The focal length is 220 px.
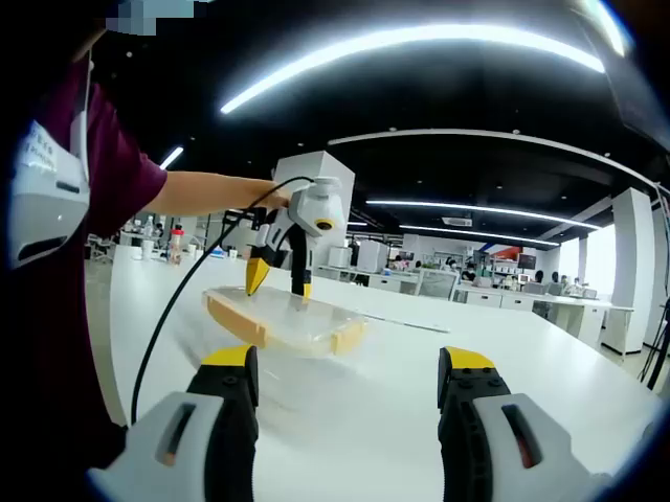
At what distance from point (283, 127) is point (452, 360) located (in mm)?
3641

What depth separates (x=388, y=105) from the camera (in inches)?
88.72

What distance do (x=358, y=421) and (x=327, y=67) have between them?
2.706 m

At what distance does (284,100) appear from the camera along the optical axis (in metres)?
2.320

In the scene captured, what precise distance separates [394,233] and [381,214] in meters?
0.564

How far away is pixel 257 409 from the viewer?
6.22 inches

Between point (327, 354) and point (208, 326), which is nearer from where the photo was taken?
point (327, 354)

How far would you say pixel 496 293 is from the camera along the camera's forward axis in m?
2.123

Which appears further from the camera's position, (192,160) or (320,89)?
(192,160)

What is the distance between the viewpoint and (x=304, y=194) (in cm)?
30.5

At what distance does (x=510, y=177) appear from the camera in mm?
2972

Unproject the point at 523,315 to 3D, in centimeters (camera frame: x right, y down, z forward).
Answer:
(81.9, 28.2, 76.1)

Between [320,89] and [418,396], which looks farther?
[320,89]

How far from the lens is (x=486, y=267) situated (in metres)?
5.066

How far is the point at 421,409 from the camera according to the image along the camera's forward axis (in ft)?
0.622

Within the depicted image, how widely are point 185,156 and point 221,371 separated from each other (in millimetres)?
5508

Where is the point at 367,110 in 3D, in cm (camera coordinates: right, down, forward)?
(25.8, -186.7, 240.9)

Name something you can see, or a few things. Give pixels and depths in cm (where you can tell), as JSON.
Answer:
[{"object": "maroon shirt", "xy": [95, 208]}, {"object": "black cable", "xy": [164, 315]}, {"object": "table", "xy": [419, 345], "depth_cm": 40.4}]
